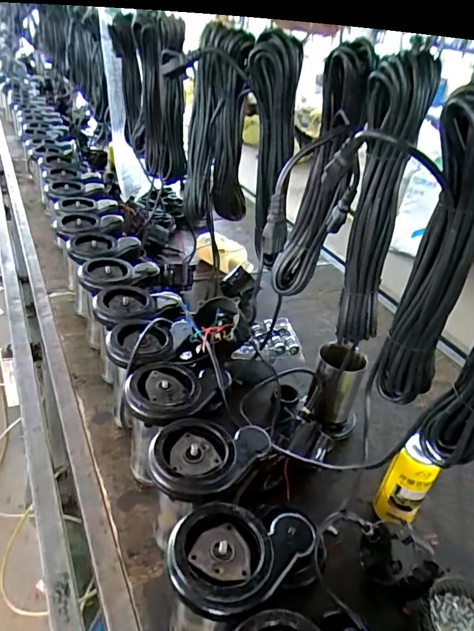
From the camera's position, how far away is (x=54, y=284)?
125.7 centimetres

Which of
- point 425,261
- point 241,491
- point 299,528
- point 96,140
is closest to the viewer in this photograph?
point 425,261

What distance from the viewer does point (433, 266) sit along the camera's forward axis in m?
0.458

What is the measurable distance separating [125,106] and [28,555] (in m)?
1.493

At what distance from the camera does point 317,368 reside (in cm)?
89.4

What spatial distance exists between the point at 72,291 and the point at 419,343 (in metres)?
0.949

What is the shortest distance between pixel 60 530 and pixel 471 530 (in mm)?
668

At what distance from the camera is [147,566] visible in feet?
2.132

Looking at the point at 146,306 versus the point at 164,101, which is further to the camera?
the point at 164,101

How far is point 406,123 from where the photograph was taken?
469 mm

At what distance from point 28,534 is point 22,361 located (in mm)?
795

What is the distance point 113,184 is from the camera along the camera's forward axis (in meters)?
1.660

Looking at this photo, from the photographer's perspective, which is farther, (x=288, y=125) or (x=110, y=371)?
(x=110, y=371)

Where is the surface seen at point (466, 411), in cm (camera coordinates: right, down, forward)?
(22.6, 9.4, 45.3)

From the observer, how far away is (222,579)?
48.6cm

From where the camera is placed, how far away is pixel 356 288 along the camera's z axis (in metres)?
0.599

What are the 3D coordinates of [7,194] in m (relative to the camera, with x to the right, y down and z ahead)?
(-0.949, -0.501, 1.902)

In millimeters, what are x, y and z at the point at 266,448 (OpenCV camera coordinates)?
(41, 185, 638)

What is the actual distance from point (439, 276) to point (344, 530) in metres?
0.487

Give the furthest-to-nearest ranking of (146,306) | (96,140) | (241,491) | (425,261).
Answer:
(96,140) > (146,306) > (241,491) > (425,261)

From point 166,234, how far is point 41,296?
0.506m

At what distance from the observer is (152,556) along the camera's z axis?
66.7 centimetres

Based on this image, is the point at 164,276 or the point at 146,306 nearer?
the point at 146,306
